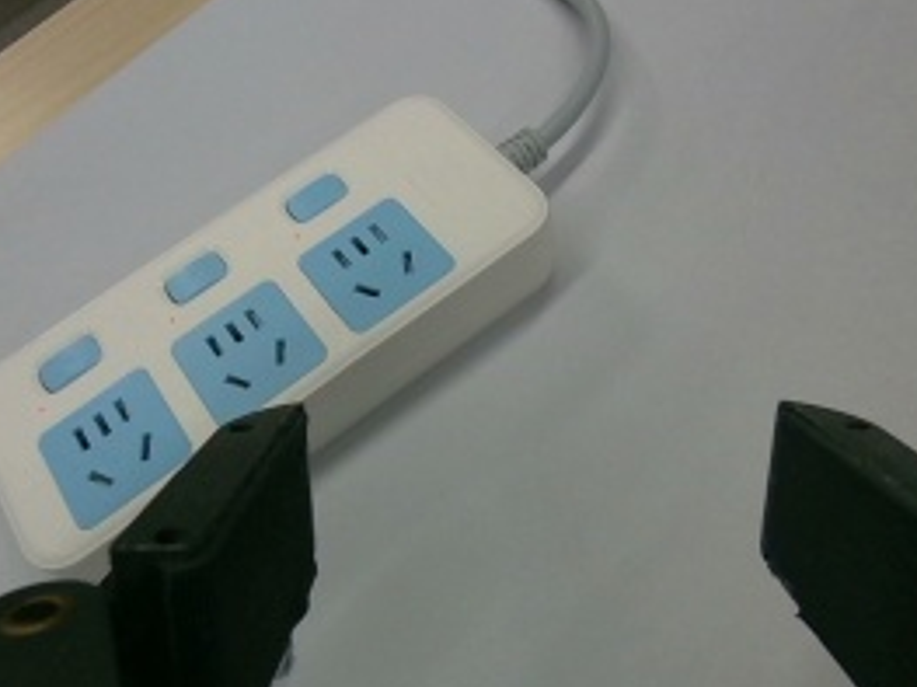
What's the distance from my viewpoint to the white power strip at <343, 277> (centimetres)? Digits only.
21.0

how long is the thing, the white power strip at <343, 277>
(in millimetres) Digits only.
164

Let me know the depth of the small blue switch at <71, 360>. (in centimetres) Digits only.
21.1

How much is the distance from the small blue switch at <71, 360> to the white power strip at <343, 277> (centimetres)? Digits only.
8.0

